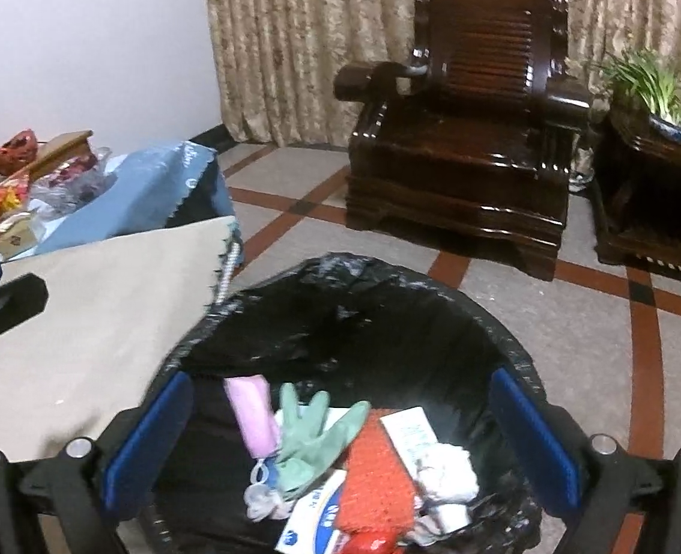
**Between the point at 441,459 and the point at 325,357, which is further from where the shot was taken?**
The point at 325,357

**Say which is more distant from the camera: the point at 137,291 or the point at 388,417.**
The point at 137,291

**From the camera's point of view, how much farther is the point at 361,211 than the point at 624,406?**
69.8 cm

